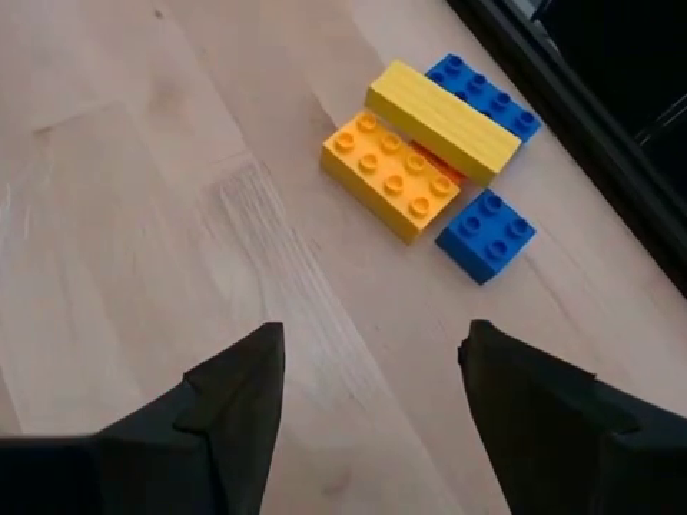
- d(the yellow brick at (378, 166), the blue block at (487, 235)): 60 millimetres
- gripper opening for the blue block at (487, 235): 36 millimetres
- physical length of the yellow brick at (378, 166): 62 millimetres
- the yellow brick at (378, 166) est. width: 35 millimetres
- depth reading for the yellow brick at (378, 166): 219 millimetres
